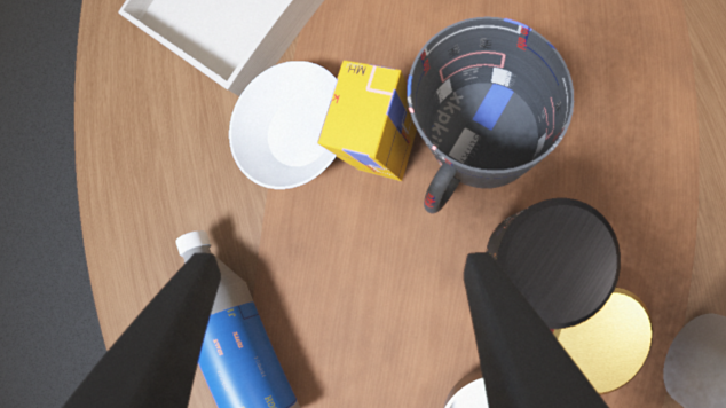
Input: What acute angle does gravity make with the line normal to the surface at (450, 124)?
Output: 0 deg
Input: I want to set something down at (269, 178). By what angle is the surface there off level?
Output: 54 deg
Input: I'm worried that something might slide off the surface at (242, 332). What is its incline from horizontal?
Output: 60 deg
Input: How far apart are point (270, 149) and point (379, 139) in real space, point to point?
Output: 155 millimetres
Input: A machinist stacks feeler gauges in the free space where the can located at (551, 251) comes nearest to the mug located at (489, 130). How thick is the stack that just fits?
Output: 20 millimetres
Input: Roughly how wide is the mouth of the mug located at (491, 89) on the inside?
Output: 95 millimetres
